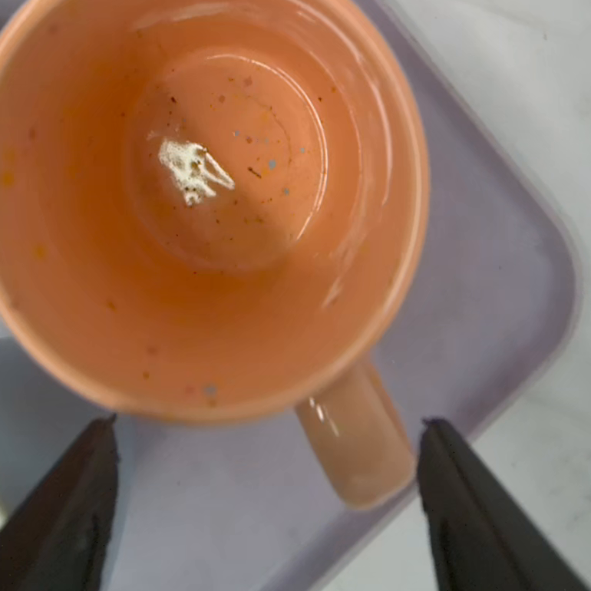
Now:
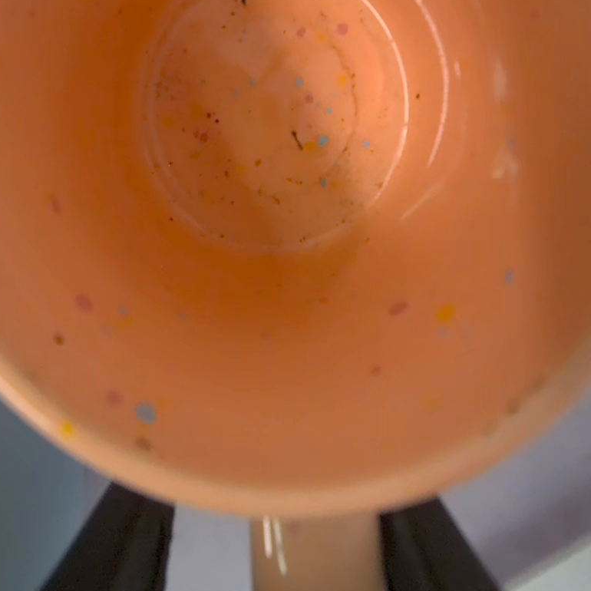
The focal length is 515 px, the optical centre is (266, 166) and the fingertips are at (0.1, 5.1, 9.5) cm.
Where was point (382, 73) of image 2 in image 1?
[289, 96]
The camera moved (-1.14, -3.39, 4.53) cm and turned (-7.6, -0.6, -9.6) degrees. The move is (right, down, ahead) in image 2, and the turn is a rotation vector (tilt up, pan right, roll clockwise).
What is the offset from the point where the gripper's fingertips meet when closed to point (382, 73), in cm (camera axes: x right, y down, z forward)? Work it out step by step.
In image 1: (289, 96)
Lens distortion: small
Without the rotation = (289, 96) rotated by (7.6, 0.6, 9.6) degrees = (313, 30)
Shift in x = 313 − 382 = -69 px
Pixels from centre = 313 − 266 = 47 px
Depth = (focal length × move right − pixels from centre × move ahead) ÷ shift = (515 × (-1.14) − 47 × 4.53) ÷ (-69) = (-587.1 − 212.91) ÷ (-69) = -800.01 ÷ (-69) = 11.6 cm
Right of the camera = (x − centre x) × depth ÷ focal length = (382 − 266) × 11.6 ÷ 515 = 2.6 cm
Down from the camera = (y − centre y) × depth ÷ focal length = (73 − 166) × 11.6 ÷ 515 = -2.1 cm
From the fingertips = (right, down, depth) − fingertips = (2.6, -2.1, 11.6) − (0.1, 5.1, 9.5) = (2.5, -7.2, 2.1) cm
Between the fingers? no
